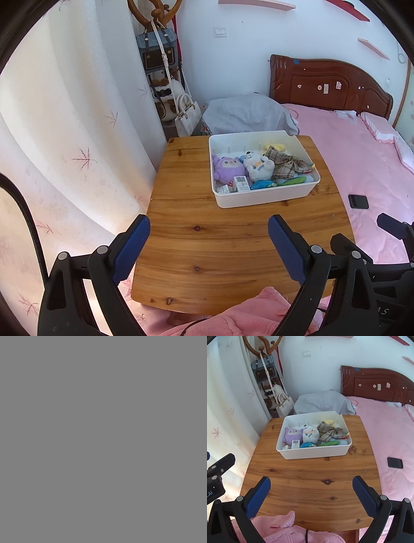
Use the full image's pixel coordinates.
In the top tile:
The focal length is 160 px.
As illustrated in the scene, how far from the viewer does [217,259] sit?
357 millimetres

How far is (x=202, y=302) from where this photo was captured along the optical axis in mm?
283

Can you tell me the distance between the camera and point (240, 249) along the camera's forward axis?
1.225ft

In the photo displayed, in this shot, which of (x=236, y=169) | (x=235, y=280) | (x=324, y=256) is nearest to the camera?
(x=324, y=256)

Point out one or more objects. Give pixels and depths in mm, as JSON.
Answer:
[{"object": "counter", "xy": [207, 245], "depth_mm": 383}]

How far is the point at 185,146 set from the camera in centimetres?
64.8

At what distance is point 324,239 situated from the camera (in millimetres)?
356

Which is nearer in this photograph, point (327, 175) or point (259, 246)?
point (259, 246)

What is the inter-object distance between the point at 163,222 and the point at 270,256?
1.023 feet

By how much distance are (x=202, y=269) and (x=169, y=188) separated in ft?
0.906

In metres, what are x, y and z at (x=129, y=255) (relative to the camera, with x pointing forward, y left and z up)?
(0.078, 0.047, -0.050)

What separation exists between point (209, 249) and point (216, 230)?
0.188ft

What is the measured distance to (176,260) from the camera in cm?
35.7

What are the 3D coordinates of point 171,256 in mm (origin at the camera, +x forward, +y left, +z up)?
(363, 90, -216)

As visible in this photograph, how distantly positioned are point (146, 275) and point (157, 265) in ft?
0.130

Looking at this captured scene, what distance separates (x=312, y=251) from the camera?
0.069 m

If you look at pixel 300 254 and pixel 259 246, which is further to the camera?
pixel 259 246

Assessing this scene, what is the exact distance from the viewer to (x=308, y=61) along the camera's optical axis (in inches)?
27.94
